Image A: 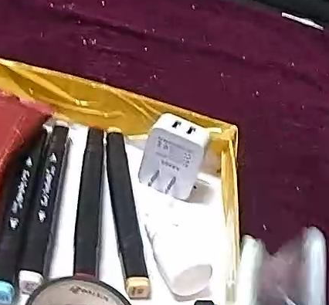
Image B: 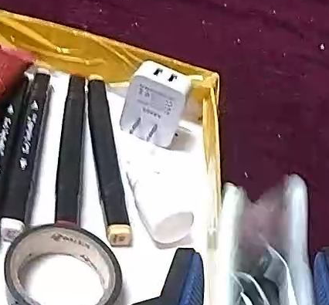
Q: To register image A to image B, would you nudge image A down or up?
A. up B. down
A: A. up
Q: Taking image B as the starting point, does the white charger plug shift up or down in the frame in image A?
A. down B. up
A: A. down
